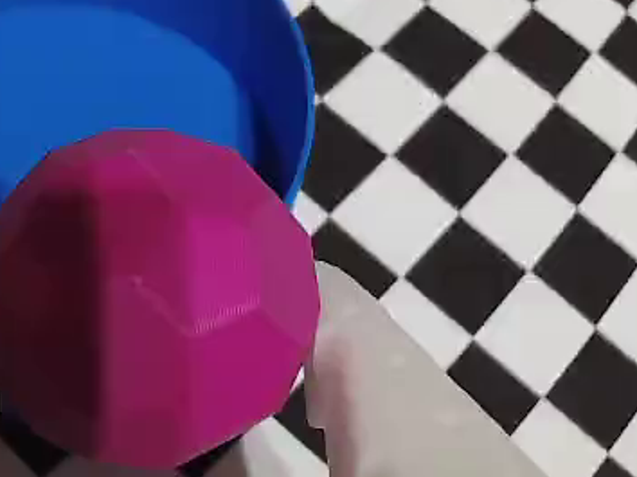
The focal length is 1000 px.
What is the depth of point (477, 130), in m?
0.213
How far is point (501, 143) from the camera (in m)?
0.211
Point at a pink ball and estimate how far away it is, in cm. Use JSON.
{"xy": [150, 303], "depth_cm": 9.1}
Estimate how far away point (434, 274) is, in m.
0.195
